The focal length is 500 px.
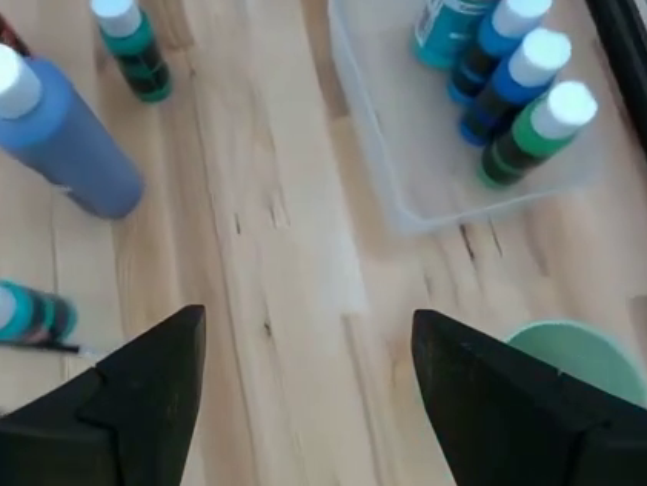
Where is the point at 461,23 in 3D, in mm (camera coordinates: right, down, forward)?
(92, -148, 349)

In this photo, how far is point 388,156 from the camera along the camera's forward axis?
0.384 metres

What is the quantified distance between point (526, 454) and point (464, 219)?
0.320 meters

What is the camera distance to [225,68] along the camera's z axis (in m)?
0.394

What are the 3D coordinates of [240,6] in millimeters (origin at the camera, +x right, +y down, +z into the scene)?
(-69, -195, 408)

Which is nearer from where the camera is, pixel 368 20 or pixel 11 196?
pixel 11 196

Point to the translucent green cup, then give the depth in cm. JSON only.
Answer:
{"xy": [572, 359], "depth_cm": 27.8}

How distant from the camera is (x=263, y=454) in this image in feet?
1.083

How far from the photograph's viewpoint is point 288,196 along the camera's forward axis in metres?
0.373

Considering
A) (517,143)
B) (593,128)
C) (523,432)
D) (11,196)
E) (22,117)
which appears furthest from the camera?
(593,128)

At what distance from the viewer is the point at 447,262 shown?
14.59 inches

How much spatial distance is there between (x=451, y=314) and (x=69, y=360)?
0.270 m

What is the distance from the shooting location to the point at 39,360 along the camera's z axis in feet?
1.085

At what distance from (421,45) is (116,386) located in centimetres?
38.0

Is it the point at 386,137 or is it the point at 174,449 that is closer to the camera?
the point at 174,449

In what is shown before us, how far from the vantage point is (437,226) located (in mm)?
376

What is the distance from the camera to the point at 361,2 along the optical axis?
0.417m

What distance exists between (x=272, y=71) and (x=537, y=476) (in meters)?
0.373

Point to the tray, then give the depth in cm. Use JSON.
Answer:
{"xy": [466, 179], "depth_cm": 38.6}
